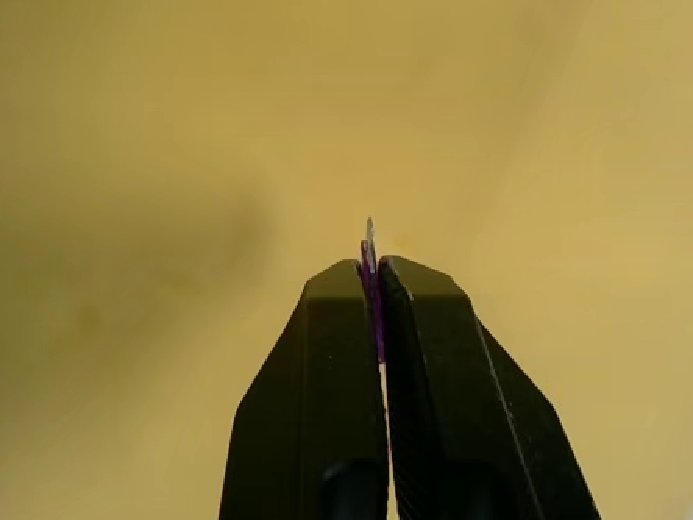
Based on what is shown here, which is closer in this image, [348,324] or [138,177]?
[348,324]

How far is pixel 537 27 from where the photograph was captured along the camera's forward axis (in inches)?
5.13

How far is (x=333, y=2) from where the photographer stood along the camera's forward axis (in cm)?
10.8

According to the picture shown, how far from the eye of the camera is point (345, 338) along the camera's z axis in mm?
72

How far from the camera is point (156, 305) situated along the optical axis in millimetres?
120

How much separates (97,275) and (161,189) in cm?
2.1

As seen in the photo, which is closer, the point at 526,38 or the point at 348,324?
the point at 348,324

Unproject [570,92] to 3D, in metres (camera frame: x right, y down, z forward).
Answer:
(0.052, -0.039, 0.143)

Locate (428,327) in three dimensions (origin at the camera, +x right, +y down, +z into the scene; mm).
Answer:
(10, 8, 74)

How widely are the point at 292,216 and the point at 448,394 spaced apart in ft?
0.22

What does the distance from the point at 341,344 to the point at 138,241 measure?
0.06 metres

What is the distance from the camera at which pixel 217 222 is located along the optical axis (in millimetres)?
118

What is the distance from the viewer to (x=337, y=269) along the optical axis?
3.57 inches

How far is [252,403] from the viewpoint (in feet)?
0.22

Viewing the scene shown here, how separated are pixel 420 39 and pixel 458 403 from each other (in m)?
0.08

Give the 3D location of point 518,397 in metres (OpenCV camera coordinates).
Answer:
(0.019, 0.015, 0.068)

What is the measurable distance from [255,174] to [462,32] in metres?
0.05

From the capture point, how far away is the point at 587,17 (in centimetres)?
13.5

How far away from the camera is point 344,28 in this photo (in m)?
0.11
